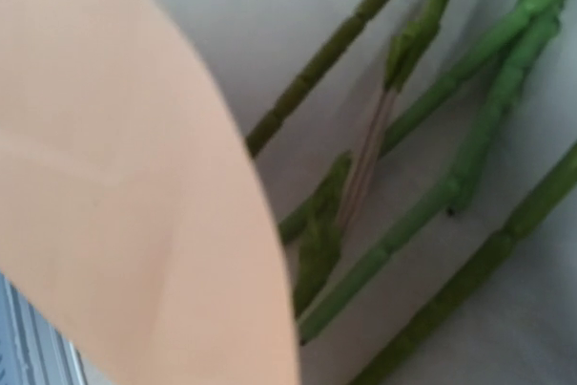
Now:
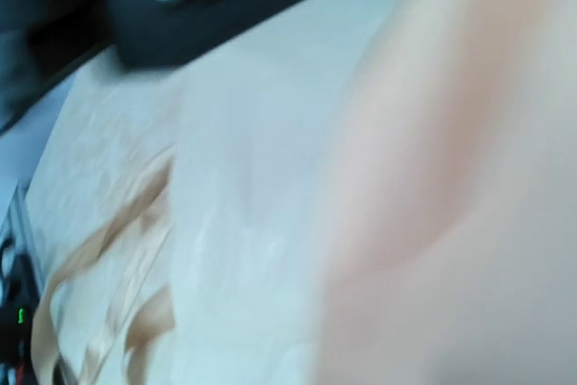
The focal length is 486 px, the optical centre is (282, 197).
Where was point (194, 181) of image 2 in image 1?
out of view
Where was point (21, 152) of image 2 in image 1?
out of view
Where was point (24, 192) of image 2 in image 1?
out of view
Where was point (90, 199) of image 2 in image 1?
out of view
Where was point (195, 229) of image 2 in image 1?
out of view
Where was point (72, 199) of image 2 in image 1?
out of view
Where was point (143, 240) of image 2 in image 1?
out of view
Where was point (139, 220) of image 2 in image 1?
out of view
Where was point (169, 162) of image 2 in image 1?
out of view
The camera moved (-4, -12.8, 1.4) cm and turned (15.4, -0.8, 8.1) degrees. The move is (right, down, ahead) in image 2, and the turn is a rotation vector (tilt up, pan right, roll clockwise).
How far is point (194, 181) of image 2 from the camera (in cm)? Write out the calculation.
Same point in image 1: out of view, so can't triangulate
Depth ~ 28.3 cm
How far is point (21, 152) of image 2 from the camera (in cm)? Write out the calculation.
Same point in image 1: out of view, so can't triangulate
Depth ~ 54.1 cm
